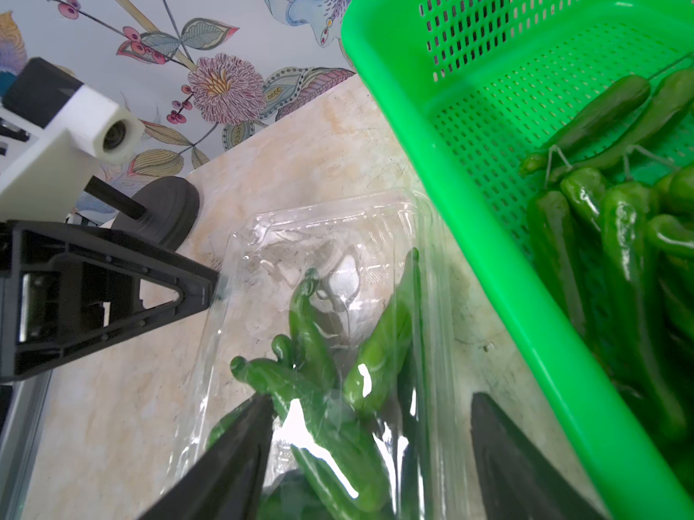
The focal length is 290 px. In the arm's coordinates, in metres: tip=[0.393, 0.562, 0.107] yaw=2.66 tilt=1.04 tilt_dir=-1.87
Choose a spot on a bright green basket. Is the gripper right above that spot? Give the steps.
Bright green basket: at (479, 74)
Spot straight below the gripper: (410, 424)
Error right in the picture ≈ 0.080 m
Error up in the picture ≈ 0.255 m
Picture right, in the arm's axes = (cos(yaw), sin(yaw)) = (cos(2.66), sin(2.66)) = (-0.886, 0.463)
Picture up, in the arm's axes = (-sin(yaw), cos(yaw)) = (-0.463, -0.886)
Move = error right × picture right + error up × picture up = 0.080 × (-0.886, 0.463) + 0.255 × (-0.463, -0.886) = (-0.189, -0.189) m
Target = tip + move = (0.393, 0.562) + (-0.189, -0.189) = (0.204, 0.373) m
Distance to move = √((-0.189)² + (-0.189)²) = 0.267 m
Lined up (within 0.02 m)? 0.267 ≥ 0.02, so no
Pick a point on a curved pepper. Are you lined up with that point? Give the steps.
Curved pepper: at (630, 255)
Spot straight below the gripper: (410, 424)
Error right in the picture ≈ 0.112 m
Error up in the picture ≈ 0.063 m
Picture right, in the arm's axes = (cos(yaw), sin(yaw)) = (cos(2.66), sin(2.66)) = (-0.886, 0.463)
Picture up, in the arm's axes = (-sin(yaw), cos(yaw)) = (-0.463, -0.886)
Move = error right × picture right + error up × picture up = 0.112 × (-0.886, 0.463) + 0.063 × (-0.463, -0.886) = (-0.128, -0.004) m
Target = tip + move = (0.393, 0.562) + (-0.128, -0.004) = (0.265, 0.558) m
Distance to move = √((-0.128)² + (-0.004)²) = 0.128 m
Lined up (within 0.02 m)? 0.128 ≥ 0.02, so no
